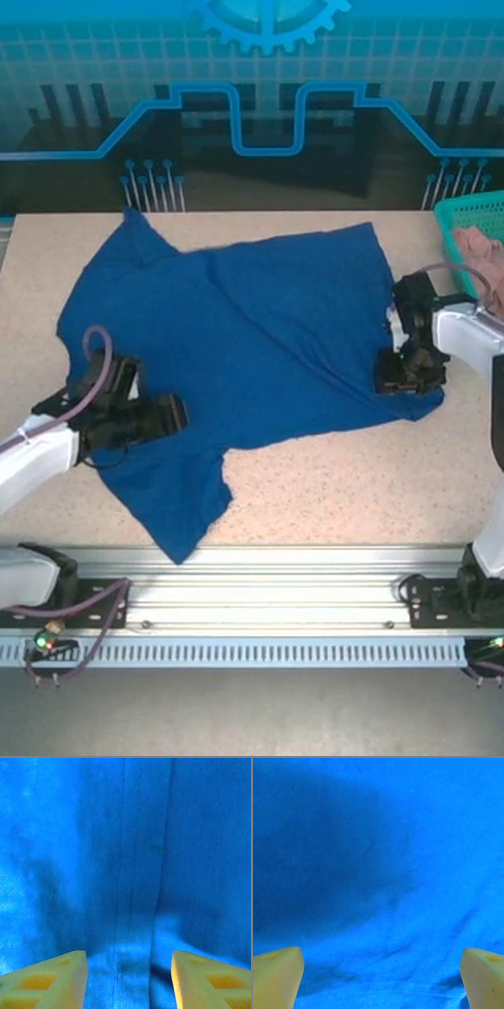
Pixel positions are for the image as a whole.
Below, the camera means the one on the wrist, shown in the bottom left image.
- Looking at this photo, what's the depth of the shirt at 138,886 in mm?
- 93 mm.
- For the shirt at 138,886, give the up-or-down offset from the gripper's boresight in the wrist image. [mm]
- Up 30 mm.
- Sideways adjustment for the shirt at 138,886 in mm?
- Right 4 mm.
